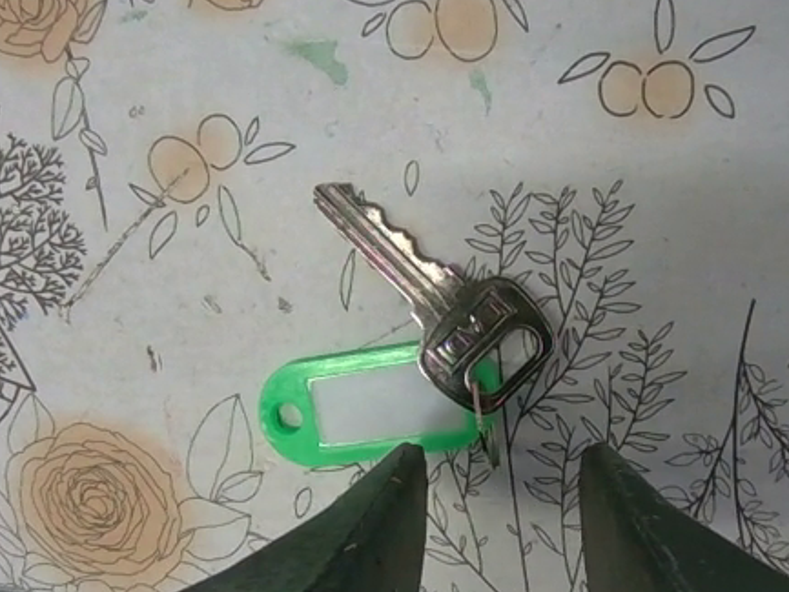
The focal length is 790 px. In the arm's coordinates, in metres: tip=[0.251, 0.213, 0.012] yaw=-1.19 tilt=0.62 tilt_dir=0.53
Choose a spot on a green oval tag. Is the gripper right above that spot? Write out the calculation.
Green oval tag: pixel (363, 403)
Spot straight below the gripper: (505, 444)
Offset right in the picture ≈ -0.028 m
Offset up in the picture ≈ 0.008 m
Picture right, in the arm's axes = (cos(yaw), sin(yaw)) = (cos(-1.19), sin(-1.19)) = (0.372, -0.928)
Picture up, in the arm's axes = (-sin(yaw), cos(yaw)) = (0.928, 0.372)
Move = offset right × picture right + offset up × picture up = -0.028 × (0.372, -0.928) + 0.008 × (0.928, 0.372) = (-0.003, 0.029) m
Goal = tip + move = (0.251, 0.213) + (-0.003, 0.029) = (0.248, 0.242) m
Length of the move = √((-0.003)² + 0.029²) = 0.029 m
Lined up (within 0.02 m)? 0.029 ≥ 0.02, so no
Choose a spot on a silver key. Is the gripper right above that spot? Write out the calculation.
Silver key: pixel (440, 283)
Spot straight below the gripper: (505, 444)
Offset right in the picture ≈ -0.012 m
Offset up in the picture ≈ 0.033 m
Picture right, in the arm's axes = (cos(yaw), sin(yaw)) = (cos(-1.19), sin(-1.19)) = (0.372, -0.928)
Picture up, in the arm's axes = (-sin(yaw), cos(yaw)) = (0.928, 0.372)
Move = offset right × picture right + offset up × picture up = -0.012 × (0.372, -0.928) + 0.033 × (0.928, 0.372) = (0.026, 0.023) m
Goal = tip + move = (0.251, 0.213) + (0.026, 0.023) = (0.277, 0.236) m
Length of the move = √(0.026² + 0.023²) = 0.035 m
Lined up (within 0.02 m)? 0.035 ≥ 0.02, so no
